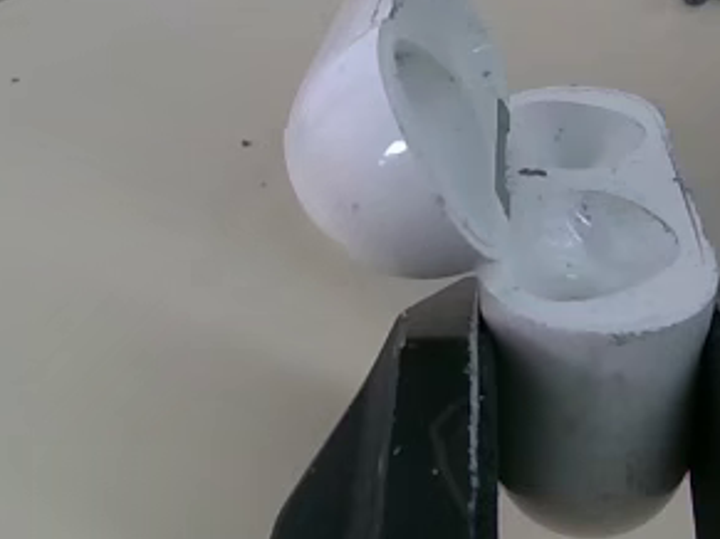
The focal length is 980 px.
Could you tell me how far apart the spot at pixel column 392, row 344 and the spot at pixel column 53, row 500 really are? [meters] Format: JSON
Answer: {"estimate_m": 0.10}
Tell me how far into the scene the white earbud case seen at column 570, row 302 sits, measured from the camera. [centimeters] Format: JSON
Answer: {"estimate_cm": 8}
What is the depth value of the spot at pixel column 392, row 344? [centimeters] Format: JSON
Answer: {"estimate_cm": 8}
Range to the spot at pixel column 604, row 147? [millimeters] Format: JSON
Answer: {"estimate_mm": 108}
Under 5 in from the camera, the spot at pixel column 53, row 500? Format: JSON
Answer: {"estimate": false}
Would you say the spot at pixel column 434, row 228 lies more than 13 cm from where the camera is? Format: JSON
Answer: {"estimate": false}
